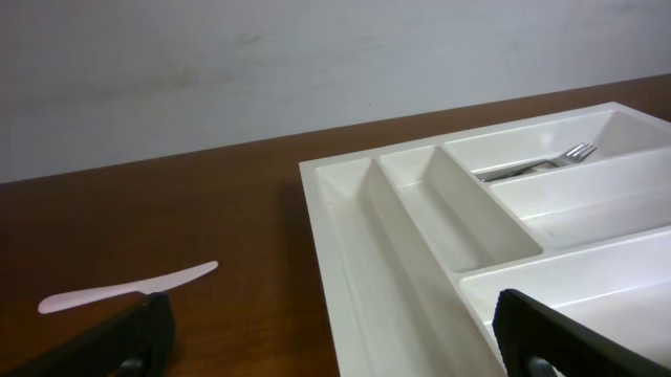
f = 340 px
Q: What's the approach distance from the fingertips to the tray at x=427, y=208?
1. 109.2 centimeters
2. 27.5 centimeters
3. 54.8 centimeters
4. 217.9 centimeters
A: 2
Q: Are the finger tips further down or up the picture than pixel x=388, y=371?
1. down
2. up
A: 2
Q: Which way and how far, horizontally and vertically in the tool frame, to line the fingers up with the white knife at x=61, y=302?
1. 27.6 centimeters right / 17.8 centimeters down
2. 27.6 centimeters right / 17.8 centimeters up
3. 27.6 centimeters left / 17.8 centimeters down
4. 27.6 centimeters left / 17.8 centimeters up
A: 3
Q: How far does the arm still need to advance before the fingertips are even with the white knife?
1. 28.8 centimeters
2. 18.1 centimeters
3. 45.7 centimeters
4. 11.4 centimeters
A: 2
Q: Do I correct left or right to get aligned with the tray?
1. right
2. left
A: 1
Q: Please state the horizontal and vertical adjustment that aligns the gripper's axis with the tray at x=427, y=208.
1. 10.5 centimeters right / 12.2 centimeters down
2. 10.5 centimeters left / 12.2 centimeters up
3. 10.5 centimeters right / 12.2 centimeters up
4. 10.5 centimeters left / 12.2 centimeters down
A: 1
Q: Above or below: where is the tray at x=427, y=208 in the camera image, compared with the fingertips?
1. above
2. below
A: 1
